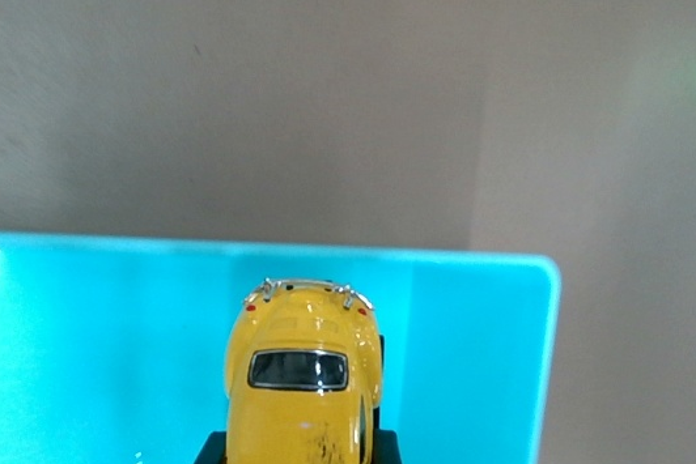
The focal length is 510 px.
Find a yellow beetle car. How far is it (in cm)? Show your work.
Location: (304, 375)
Edges: (227, 427), (371, 428)
Span in pixels = √((371 - 227)² + (428 - 427)²) = 144 px
Real span ≈ 3.7 cm
Depth = focal length × real span / span in pixels = 510 × 3.7 / 144 = 13.1 cm
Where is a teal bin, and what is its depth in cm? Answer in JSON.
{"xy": [68, 353], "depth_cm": 22.7}
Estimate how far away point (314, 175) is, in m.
0.272
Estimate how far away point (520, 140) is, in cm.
32.5
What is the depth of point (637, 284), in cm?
39.1
